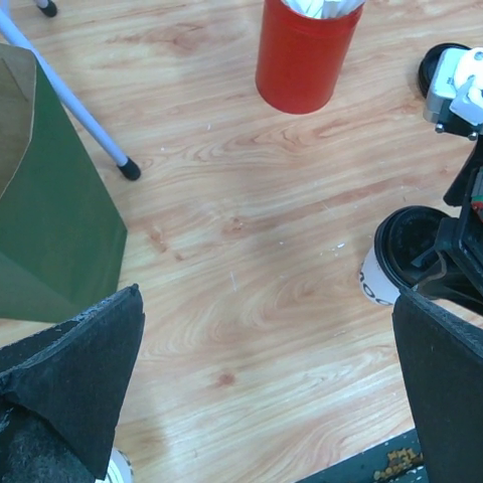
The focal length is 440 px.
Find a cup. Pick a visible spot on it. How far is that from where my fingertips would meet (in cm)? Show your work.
Where the fingertips would meet: pixel (268, 297), depth ≈ 14.9 cm
Cup: pixel (304, 42), depth ≈ 45.1 cm
Forward = object depth - fingertip depth = 45.1 - 14.9 = 30.2 cm
Right of the fingertips ≈ 3.5 cm
Down from the fingertips ≈ -22.9 cm
Total distance = √(forward² + right² + down²) = √(30.2² + 3.5² + (-22.9)²) = 38.1 cm
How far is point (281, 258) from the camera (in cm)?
49.8
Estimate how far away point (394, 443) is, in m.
0.452
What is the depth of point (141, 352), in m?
0.448
